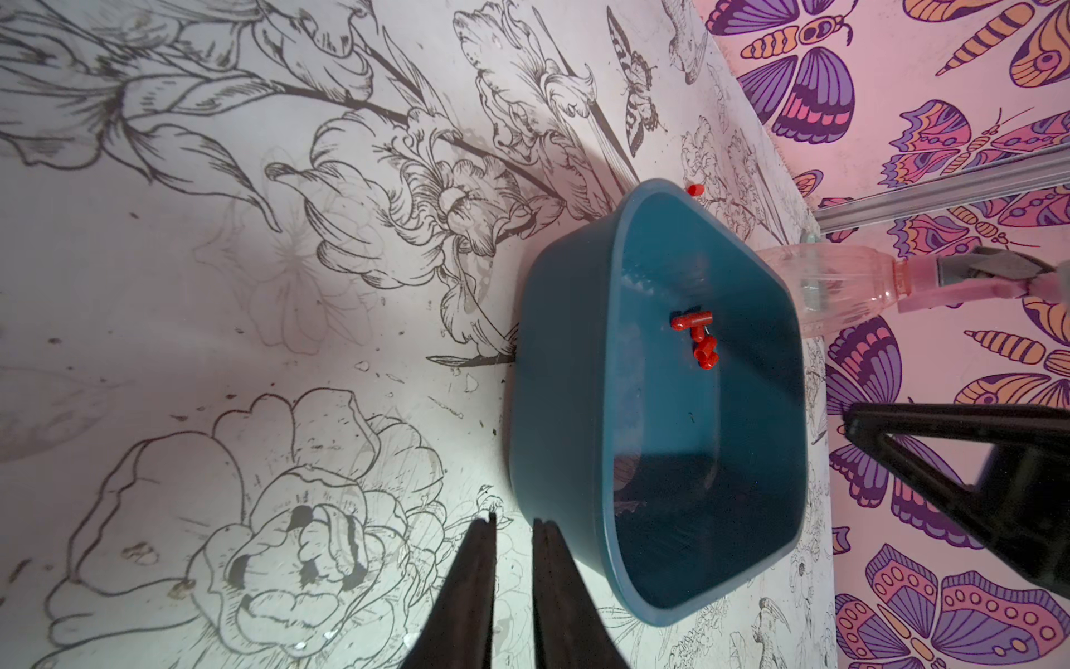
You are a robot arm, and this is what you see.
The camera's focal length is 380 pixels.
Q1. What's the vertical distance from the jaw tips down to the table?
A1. The drop is 67 mm.

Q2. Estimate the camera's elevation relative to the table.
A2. The camera is at 143 mm.

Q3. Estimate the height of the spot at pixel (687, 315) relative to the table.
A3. Its height is 16 mm.

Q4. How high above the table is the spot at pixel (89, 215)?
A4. It's 0 mm up.

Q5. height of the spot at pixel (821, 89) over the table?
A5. Its height is 58 mm.

